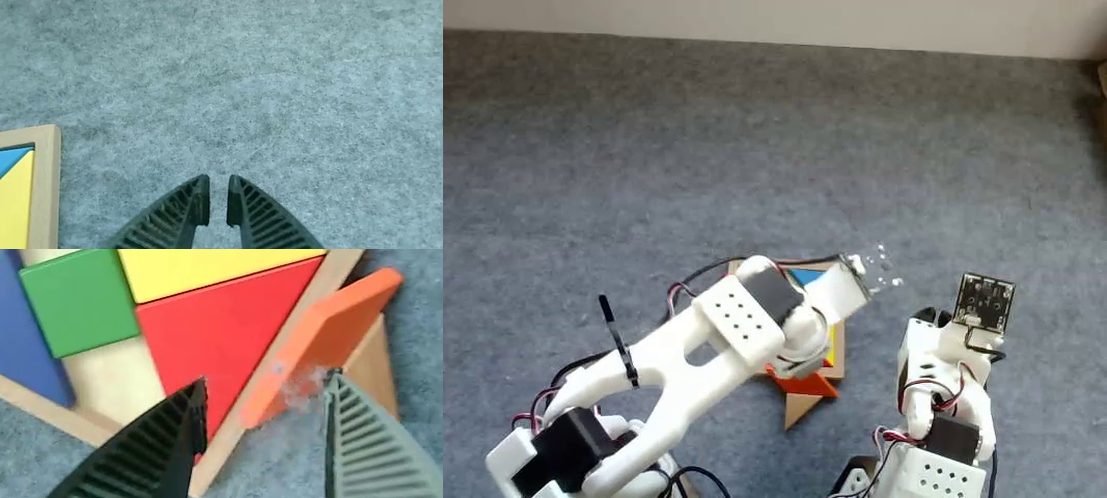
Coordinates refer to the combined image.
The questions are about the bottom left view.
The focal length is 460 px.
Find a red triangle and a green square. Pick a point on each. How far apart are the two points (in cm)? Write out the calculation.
Red triangle: at (223, 327), depth ~ 16.5 cm
Green square: at (80, 297), depth ~ 16.4 cm
Offset across the image ~ 5.2 cm
Depth offset = 16.5 - 16.4 = 0.1 cm
Distance = sqrt(offset across the image**2 + depth offset**2) = sqrt(5.2**2 + 0.1**2) = 5.2 cm
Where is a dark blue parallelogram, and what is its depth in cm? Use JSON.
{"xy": [9, 331], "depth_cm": 17.1}
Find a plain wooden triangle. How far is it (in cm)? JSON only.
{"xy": [375, 371], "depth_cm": 16.6}
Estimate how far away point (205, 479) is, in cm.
18.4
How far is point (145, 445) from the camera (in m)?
0.10
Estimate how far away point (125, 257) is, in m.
0.16
